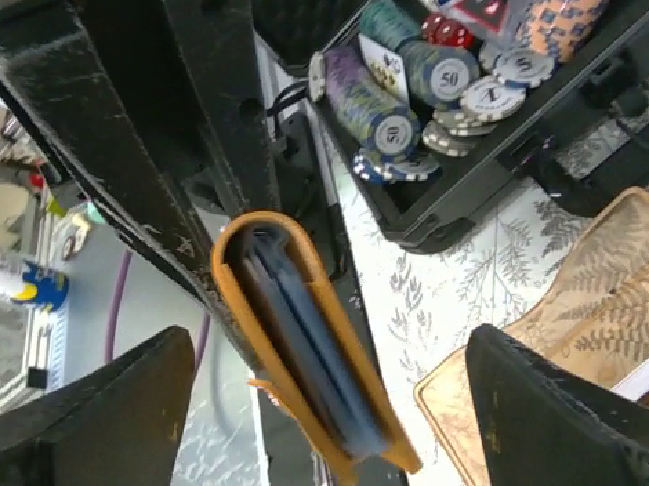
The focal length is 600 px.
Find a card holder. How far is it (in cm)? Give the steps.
Location: (321, 383)
Opposite edges: (235, 221), (357, 462)
Size in pixels = √((357 - 235)² + (462 - 221)²) = 270 px
Real size ≈ 7.0 cm
Depth = focal length · real size / size in pixels = 600 · 7.0 / 270 = 15.6 cm
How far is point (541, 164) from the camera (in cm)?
36.0
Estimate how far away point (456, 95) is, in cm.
39.0
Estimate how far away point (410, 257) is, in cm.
45.3
